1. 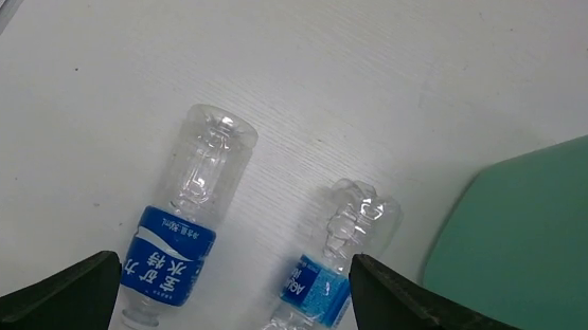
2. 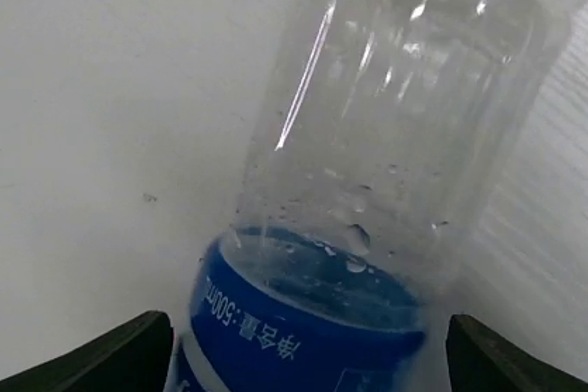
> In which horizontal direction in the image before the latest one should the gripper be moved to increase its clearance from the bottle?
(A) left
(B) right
B
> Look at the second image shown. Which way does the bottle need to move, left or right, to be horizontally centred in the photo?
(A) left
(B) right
A
